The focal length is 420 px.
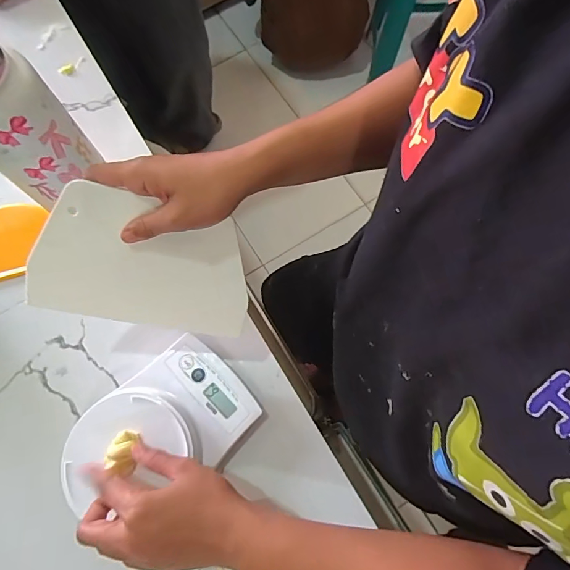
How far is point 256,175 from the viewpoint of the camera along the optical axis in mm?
324

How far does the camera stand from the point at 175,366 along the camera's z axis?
44.8 centimetres

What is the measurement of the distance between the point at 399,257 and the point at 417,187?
4.2 cm

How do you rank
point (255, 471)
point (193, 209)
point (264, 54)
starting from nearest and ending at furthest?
point (193, 209), point (255, 471), point (264, 54)

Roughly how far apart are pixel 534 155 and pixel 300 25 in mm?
1564

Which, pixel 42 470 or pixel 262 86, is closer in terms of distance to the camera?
pixel 42 470

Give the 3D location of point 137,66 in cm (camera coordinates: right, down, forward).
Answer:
(-36.7, -54.3, 105.3)

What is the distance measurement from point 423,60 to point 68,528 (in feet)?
1.781

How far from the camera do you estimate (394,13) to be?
1.266 m

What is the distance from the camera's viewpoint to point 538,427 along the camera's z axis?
158 millimetres

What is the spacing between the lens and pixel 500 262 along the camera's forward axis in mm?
171

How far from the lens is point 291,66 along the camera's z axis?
62.92 inches

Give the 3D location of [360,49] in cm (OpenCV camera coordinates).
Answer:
(28.1, -88.0, 158.1)

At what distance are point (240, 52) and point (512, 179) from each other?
1750mm

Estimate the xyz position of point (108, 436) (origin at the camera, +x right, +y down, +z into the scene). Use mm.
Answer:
(-168, 144, 404)

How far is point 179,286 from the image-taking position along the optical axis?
37.4 centimetres

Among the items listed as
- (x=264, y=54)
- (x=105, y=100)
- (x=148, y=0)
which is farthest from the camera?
(x=264, y=54)

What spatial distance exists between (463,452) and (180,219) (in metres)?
0.237

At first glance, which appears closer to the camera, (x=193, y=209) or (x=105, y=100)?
(x=193, y=209)

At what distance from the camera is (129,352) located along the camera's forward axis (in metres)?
0.477

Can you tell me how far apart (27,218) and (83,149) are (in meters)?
0.148

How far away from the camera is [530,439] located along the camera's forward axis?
0.531 ft

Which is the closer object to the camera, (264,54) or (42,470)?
(42,470)
